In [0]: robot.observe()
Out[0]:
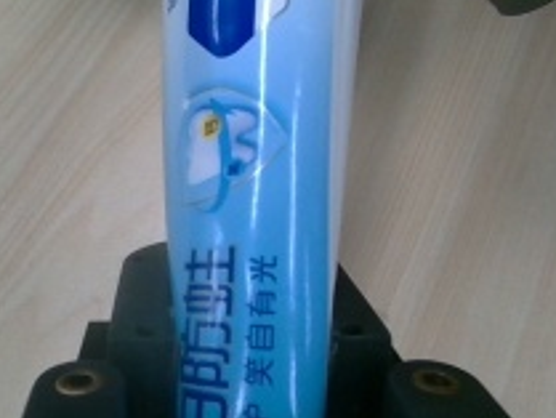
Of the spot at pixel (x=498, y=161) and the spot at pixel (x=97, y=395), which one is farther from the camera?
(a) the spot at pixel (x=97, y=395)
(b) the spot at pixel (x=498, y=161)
b
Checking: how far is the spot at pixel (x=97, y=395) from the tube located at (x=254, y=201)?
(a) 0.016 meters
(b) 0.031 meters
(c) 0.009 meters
b
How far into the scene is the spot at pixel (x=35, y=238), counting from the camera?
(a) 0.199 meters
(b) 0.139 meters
a
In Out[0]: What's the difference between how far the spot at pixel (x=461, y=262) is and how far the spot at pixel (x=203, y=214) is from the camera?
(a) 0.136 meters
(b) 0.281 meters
a
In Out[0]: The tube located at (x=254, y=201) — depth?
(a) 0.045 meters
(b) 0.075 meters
b
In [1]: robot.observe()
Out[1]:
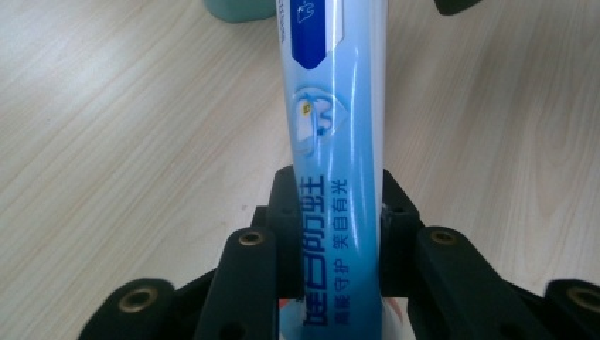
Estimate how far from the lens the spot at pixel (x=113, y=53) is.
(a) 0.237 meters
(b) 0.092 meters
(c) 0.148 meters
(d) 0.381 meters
a
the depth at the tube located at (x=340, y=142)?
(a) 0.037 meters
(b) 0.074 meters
b
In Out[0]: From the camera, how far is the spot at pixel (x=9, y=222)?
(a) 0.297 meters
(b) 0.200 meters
b
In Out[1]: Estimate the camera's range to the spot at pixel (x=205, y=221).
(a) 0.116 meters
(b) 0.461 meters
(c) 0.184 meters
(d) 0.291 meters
c
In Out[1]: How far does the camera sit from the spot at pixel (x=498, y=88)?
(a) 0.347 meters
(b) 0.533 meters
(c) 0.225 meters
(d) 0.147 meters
c
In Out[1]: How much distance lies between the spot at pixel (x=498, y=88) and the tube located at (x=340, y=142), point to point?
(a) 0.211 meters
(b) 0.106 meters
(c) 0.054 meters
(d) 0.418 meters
a
